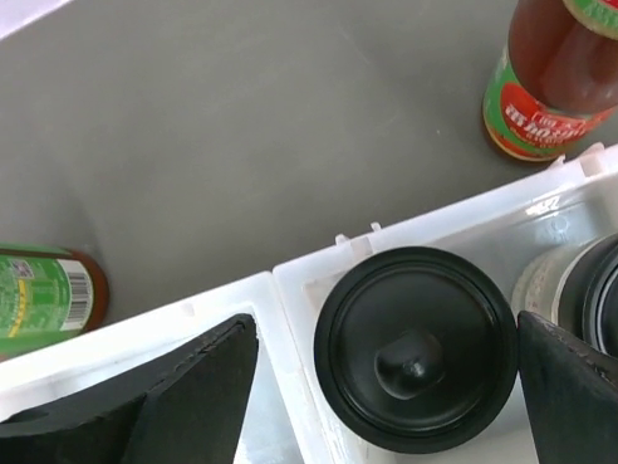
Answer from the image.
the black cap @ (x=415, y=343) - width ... 58 millimetres
